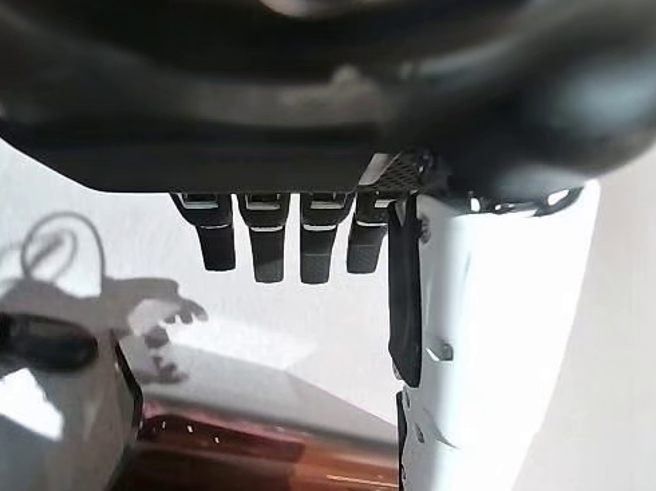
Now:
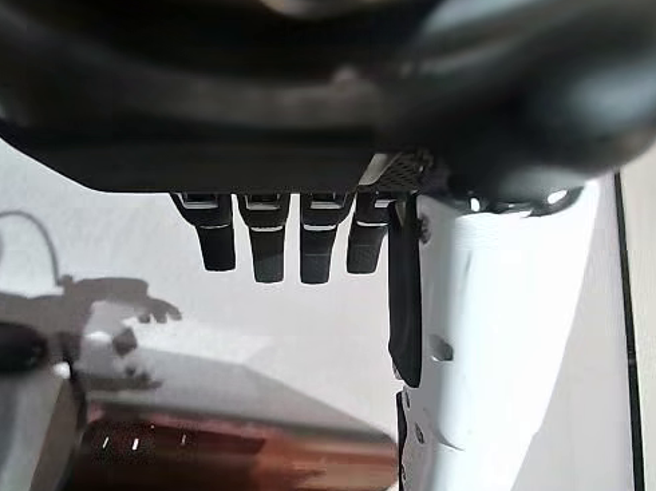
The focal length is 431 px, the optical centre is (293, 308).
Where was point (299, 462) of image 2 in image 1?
[335, 473]
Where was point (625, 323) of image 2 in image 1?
out of view
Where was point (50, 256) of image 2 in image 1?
[102, 255]
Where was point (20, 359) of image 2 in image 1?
[71, 354]
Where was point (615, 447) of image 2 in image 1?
out of view
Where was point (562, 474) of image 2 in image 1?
out of view
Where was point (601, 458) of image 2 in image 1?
out of view
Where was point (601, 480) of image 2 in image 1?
out of view
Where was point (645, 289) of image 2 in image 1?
out of view
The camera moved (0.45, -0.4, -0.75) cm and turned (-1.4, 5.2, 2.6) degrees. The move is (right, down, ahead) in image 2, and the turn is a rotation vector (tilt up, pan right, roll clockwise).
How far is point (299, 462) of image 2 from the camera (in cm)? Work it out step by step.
Same point in image 1: (335, 473)
Lens distortion: small
With the camera's turn undone = (335, 473) rotated by (1.4, -5.2, -2.6) degrees = (303, 459)
Disparity in x = 303 - 299 = 4 px, too small to triangulate
Depth ≈ 31.5 cm
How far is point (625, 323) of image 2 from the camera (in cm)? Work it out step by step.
Same point in image 1: out of view, so can't triangulate
Depth ≈ 147.6 cm
